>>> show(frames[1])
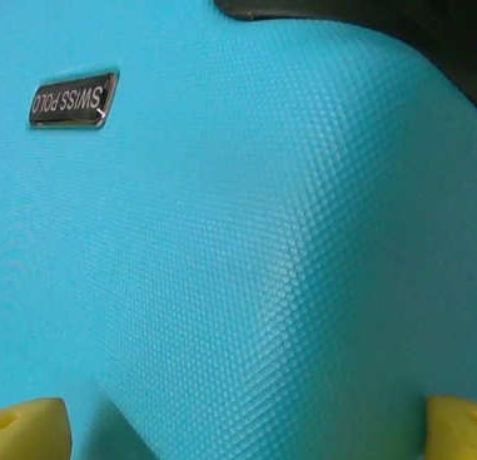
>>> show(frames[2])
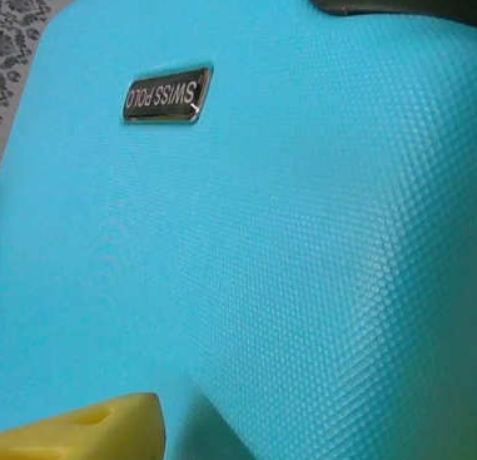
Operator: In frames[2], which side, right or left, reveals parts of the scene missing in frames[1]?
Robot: Left
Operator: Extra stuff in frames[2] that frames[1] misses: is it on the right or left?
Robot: Left
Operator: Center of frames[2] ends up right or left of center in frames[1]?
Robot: Left
